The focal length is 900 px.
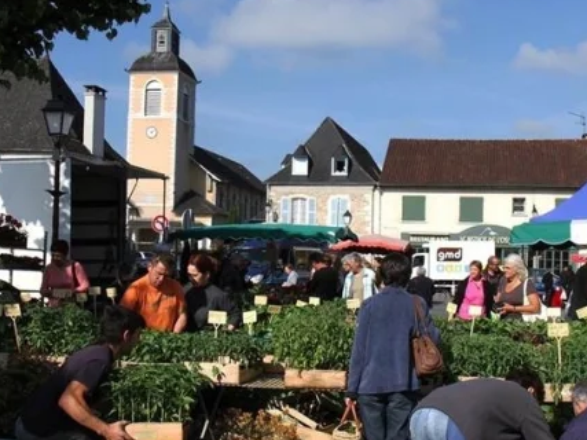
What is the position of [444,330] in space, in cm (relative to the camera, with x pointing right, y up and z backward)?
(112, -82, -665)

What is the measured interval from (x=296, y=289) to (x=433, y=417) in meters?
11.5

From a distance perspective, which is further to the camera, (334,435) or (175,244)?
(175,244)

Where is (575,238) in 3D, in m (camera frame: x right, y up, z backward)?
(3.11, -0.21, -9.91)

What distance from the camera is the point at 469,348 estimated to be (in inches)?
231

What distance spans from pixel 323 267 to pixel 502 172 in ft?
121

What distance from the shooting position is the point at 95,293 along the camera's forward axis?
29.3ft

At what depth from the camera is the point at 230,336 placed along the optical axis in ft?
20.0

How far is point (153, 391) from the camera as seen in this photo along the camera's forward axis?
5.40 metres

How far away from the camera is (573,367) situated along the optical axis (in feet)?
18.8

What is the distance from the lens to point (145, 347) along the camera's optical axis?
5.93 meters

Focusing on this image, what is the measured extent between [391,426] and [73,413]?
6.14ft

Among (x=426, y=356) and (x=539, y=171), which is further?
(x=539, y=171)

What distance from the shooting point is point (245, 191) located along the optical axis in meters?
70.2

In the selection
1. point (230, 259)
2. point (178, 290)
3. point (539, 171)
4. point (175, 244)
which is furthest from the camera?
point (539, 171)

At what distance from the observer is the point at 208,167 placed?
61.1 metres

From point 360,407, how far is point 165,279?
2186mm

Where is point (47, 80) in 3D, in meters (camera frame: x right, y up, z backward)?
(-2.67, 1.51, -9.80)

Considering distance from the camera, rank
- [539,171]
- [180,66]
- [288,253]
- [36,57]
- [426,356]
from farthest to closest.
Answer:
[180,66], [539,171], [288,253], [36,57], [426,356]

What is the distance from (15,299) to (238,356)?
11.1ft

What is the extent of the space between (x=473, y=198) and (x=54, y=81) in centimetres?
2637

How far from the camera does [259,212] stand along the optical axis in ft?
258

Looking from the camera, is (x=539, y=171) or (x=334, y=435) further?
(x=539, y=171)
